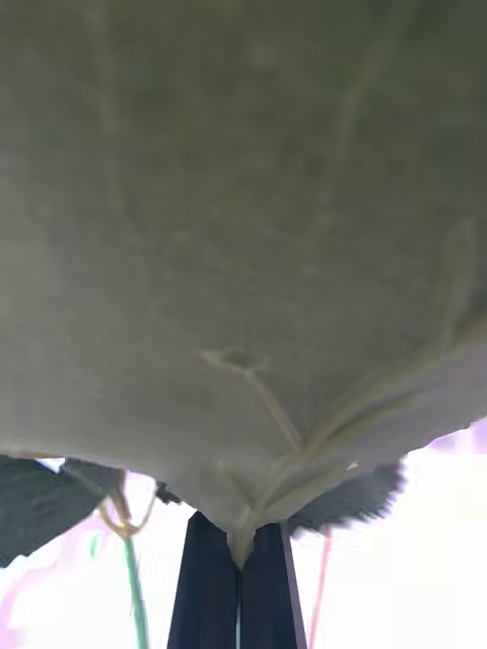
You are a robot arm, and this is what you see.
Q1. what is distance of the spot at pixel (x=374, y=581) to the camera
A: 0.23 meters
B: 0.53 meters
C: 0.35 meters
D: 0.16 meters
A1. A

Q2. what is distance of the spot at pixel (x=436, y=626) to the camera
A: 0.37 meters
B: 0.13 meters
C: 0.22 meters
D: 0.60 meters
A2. C

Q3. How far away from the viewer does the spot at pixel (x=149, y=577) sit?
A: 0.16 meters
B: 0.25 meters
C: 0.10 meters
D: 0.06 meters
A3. B

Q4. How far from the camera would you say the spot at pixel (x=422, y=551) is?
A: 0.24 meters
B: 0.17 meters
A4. A

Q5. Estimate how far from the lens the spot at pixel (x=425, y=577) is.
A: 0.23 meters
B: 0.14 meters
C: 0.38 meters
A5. A

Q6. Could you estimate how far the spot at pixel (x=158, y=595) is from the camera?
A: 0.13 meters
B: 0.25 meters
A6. B

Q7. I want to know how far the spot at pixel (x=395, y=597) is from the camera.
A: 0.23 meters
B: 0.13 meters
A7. A

